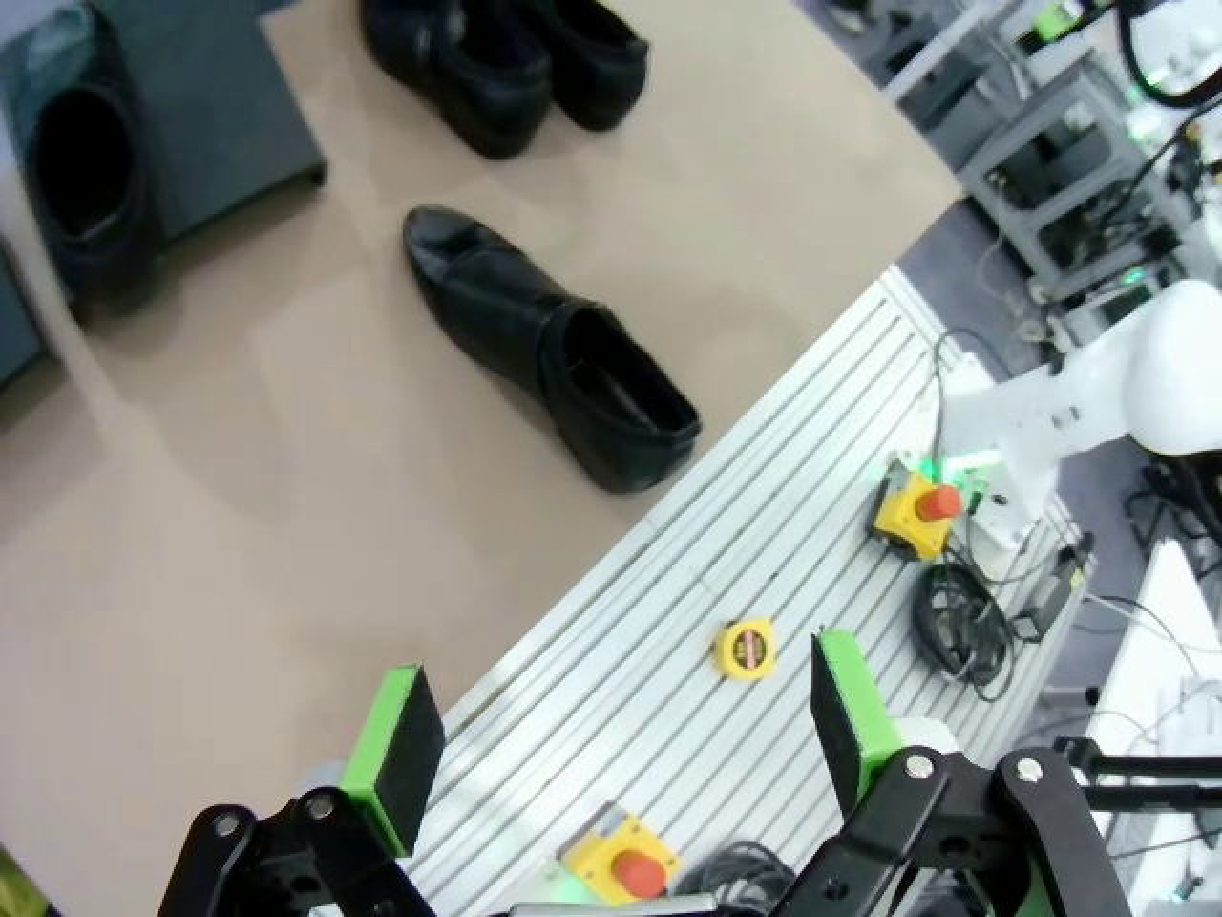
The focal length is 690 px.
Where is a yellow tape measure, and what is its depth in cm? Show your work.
Location: (745, 652)
Edge pixels: (743, 619), (743, 681)
Apparent span = 681 − 619 = 62 px
Physical span ≈ 6.0 cm
Distance from the camera = focal length × physical span ÷ apparent span = 690 × 6.0 ÷ 62 = 66.8 cm
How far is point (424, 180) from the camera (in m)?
0.524
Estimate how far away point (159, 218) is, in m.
0.352
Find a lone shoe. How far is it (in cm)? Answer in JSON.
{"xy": [556, 352], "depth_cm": 42.8}
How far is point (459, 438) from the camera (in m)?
0.487
